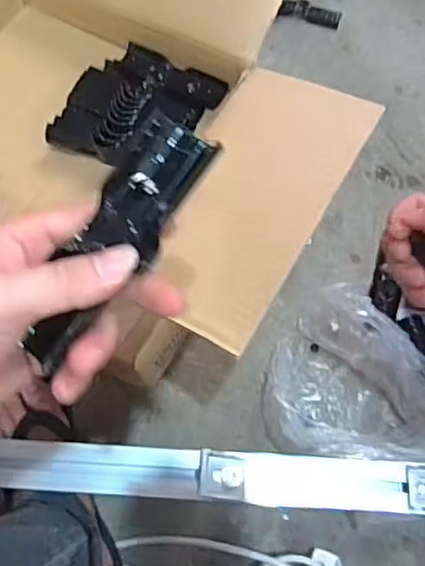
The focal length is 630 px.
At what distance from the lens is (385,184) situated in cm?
85.5

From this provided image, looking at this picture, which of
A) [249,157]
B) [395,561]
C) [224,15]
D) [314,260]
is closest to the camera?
[249,157]

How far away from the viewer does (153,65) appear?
2.199 feet

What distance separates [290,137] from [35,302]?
344mm

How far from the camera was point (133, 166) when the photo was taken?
0.299 m

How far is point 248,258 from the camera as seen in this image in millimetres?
501

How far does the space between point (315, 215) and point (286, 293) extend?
1.014 feet

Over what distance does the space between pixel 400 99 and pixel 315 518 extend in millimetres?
570

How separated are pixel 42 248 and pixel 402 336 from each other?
20.84 inches

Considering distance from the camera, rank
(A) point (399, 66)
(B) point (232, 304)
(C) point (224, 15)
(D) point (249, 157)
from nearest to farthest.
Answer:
1. (B) point (232, 304)
2. (D) point (249, 157)
3. (C) point (224, 15)
4. (A) point (399, 66)

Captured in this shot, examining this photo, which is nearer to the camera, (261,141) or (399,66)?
(261,141)

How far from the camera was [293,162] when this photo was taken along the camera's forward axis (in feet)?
1.755

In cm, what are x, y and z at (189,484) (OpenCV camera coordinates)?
(-2.1, 17.2, 58.4)

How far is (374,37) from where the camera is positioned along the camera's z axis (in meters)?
0.936

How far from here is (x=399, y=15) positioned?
949 mm

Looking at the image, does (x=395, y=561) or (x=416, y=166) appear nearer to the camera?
(x=395, y=561)

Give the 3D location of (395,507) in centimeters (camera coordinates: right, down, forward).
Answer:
(15.9, 19.1, 59.1)

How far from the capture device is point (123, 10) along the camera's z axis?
662 millimetres

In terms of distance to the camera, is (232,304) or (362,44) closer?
(232,304)

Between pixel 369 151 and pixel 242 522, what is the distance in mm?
503

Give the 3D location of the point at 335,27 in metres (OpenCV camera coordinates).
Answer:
(0.194, -0.402, 0.945)

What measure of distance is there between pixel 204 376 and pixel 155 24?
1.349ft

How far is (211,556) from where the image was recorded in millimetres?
693
